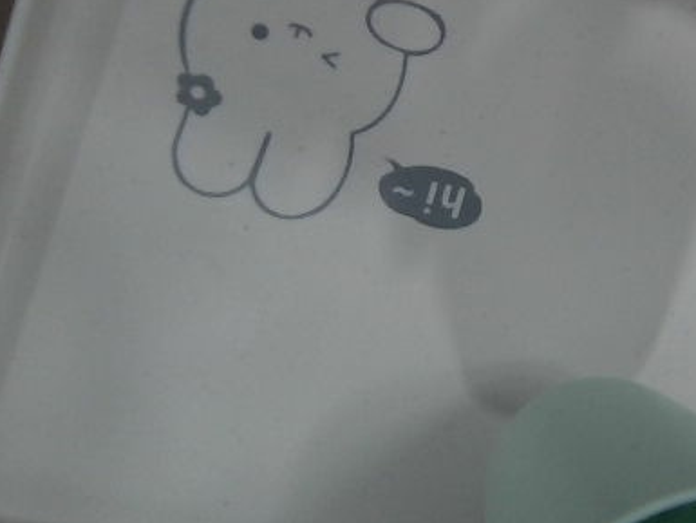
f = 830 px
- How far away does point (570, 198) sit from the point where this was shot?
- Roughly 8 in from the viewpoint.
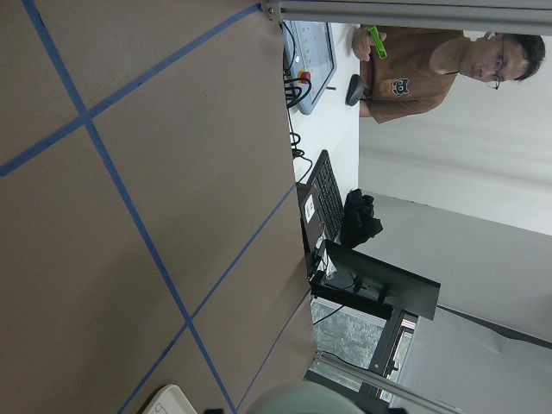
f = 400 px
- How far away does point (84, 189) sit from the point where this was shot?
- Roughly 17 in from the viewpoint.
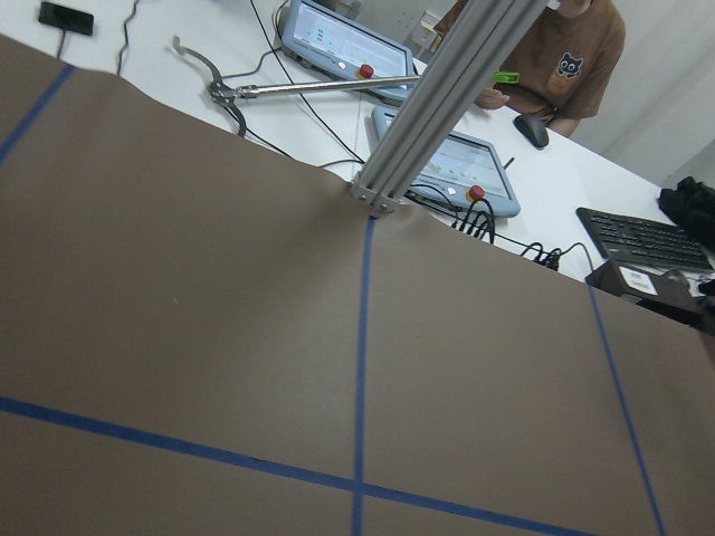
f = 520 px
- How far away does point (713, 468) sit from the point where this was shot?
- Roughly 26 in from the viewpoint.
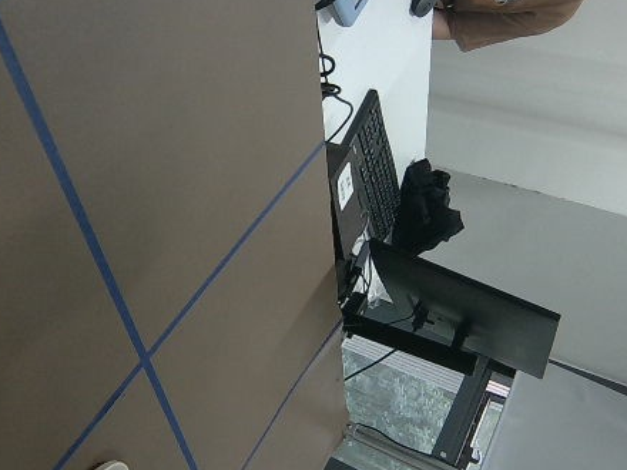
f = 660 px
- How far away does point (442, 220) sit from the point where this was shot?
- Roughly 64 in from the viewpoint.
